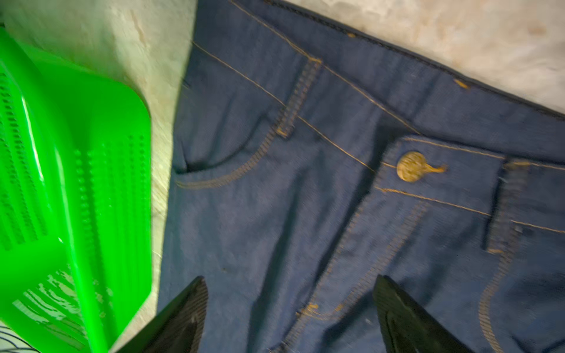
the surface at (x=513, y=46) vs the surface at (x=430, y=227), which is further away The surface at (x=430, y=227).
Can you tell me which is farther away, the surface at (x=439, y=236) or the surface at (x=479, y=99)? The surface at (x=439, y=236).
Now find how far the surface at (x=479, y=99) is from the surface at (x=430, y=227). 9.3 cm.
